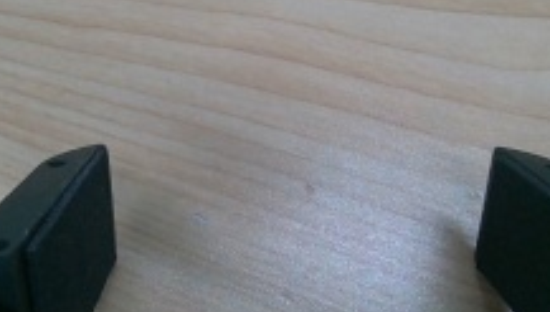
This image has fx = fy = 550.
- Which one is farther, camera-wise: pixel (x=8, y=1) or pixel (x=290, y=199)?
- Checking pixel (x=8, y=1) against pixel (x=290, y=199), the farther from the camera turns out to be pixel (x=8, y=1).
- how far is it pixel (x=419, y=135) to pixel (x=530, y=62)
- The distance of pixel (x=419, y=135) from pixel (x=530, y=62) is about 35 millimetres.
- Find the distance between pixel (x=214, y=191) and the camera.
- Pixel (x=214, y=191) has a depth from the camera of 108 millimetres.
- Estimate, in the real 3D scene, the distance from pixel (x=8, y=1) to pixel (x=290, y=199).
- The distance separating pixel (x=8, y=1) and pixel (x=290, y=199) is roughly 83 millimetres.
- How much distance separates the camera from pixel (x=290, y=196)?
- Pixel (x=290, y=196) is at a depth of 108 millimetres.
- Is pixel (x=419, y=135) nearer than 300 millimetres to the camera or not? True or false?
- True
- Can you tell if pixel (x=530, y=62) is more than 62 millimetres away from the camera? True or false?
- True
